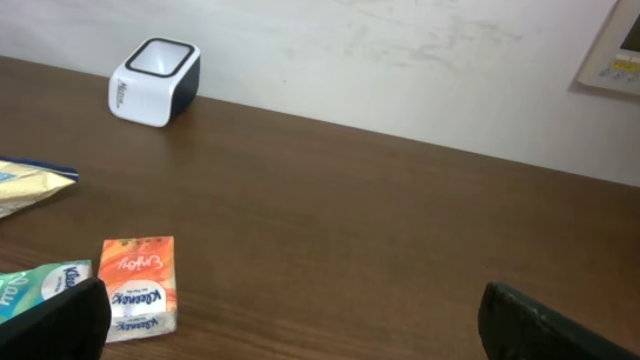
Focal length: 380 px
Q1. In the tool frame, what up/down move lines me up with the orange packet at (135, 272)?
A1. down: 4.3 in

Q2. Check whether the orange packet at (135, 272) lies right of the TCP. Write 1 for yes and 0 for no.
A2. 0

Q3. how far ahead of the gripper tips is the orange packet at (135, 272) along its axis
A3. about 5.3 in

